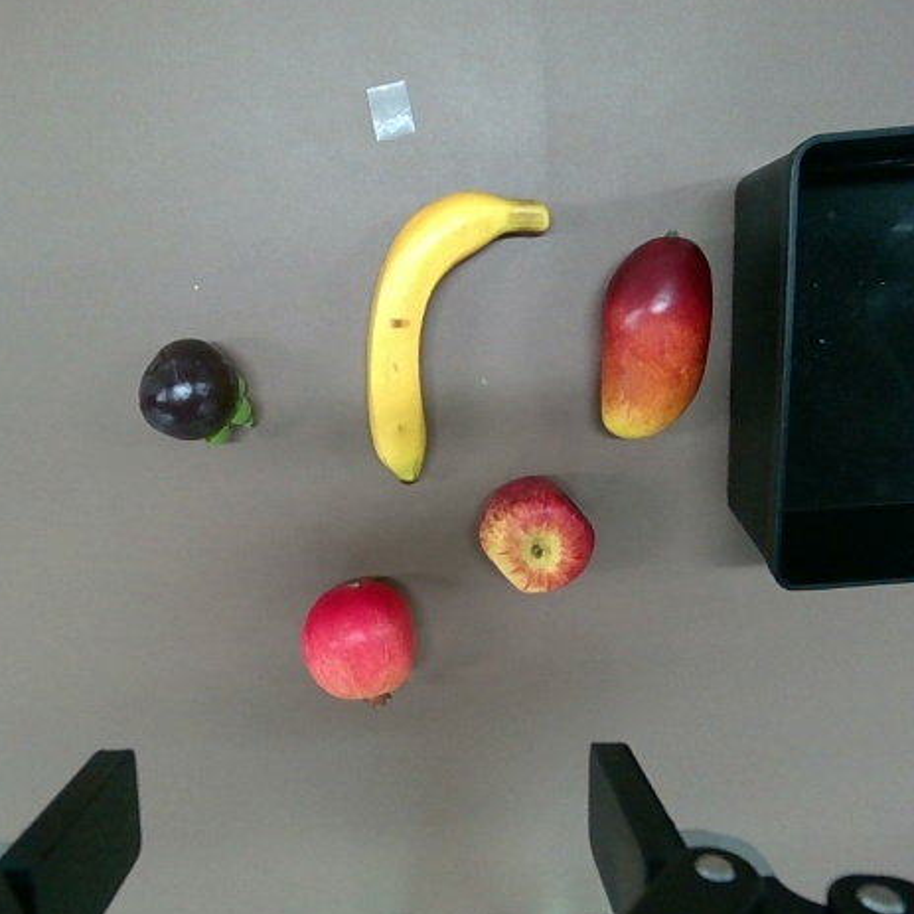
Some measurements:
Where would you grab the dark plum-like fruit at (188, 387), its right or left side, to pull it in toward the middle of the image?
=> right
If the round red crowned fruit at (360, 628) slid into the dark plum-like fruit at (188, 387), which way would the dark plum-like fruit at (188, 387) get knocked from the camera's view, left or right?
=> left
Which direction, left or right, must x grow across the image so that the apple at (535, 533) gets a smaller x than the round red crowned fruit at (360, 628)?
=> left
